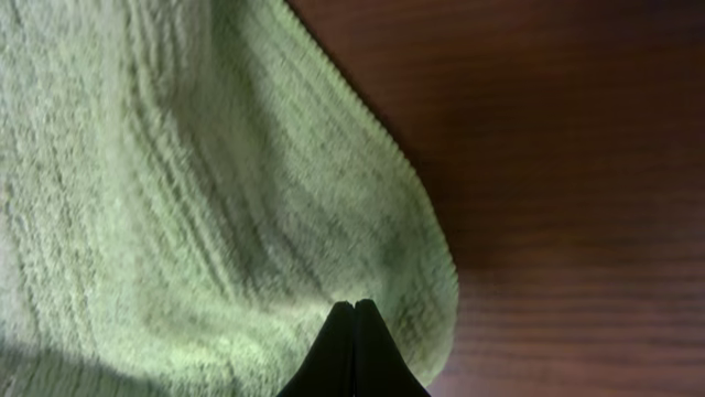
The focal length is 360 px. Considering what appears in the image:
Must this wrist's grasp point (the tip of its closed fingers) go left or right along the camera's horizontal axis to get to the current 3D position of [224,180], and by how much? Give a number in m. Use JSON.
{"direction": "left", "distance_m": 0.039}

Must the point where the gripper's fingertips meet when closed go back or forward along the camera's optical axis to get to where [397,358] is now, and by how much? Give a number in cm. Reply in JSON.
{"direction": "back", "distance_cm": 3.1}

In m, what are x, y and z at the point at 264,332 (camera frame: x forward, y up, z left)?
(0.123, -0.047, 0.029)

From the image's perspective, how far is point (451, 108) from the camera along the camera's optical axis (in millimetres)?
107

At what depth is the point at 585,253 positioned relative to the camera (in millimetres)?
106

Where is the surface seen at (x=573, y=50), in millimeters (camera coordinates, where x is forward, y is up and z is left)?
(99, 41, -63)

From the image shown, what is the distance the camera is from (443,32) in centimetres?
10.4

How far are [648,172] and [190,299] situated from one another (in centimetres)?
14.7

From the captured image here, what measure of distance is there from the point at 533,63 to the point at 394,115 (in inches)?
1.64

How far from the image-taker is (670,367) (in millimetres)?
106

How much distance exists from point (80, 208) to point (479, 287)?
5.57 inches

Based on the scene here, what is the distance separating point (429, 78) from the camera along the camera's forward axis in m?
0.107

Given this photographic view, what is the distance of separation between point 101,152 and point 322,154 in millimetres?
78

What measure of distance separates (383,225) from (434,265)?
0.77 inches

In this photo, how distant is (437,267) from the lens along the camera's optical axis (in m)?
0.110

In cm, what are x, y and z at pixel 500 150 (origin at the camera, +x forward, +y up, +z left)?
(10.6, 1.4, -4.5)

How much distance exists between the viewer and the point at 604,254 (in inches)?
4.12

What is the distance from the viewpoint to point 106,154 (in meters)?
0.120

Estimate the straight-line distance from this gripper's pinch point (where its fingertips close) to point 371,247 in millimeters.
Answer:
28

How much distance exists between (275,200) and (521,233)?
7.7cm

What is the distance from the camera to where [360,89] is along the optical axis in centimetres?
11.1

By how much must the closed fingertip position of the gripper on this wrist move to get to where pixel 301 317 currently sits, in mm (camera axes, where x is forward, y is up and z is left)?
(25, -6, 16)
